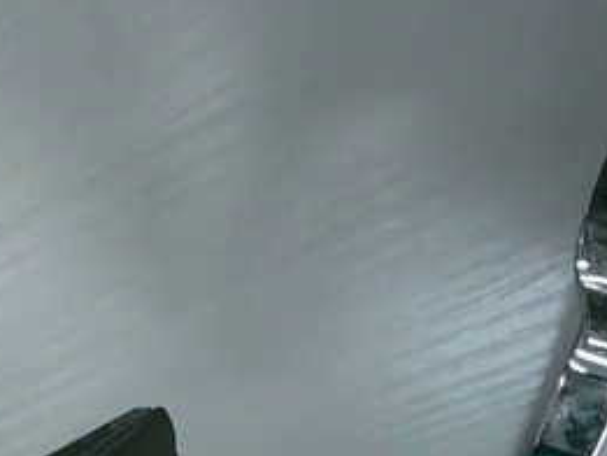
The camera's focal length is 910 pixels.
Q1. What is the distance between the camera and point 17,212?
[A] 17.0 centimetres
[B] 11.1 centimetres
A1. A

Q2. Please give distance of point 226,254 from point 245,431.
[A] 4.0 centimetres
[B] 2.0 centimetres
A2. A

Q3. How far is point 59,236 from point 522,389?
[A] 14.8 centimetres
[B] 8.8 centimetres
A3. B

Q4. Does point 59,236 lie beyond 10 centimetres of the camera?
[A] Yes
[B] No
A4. A

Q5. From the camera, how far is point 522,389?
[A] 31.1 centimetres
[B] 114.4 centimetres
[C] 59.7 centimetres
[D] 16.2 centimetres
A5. D

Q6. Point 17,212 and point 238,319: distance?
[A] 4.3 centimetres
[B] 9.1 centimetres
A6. A

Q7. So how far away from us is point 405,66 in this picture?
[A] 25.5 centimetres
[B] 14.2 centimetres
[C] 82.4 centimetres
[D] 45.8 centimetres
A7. B

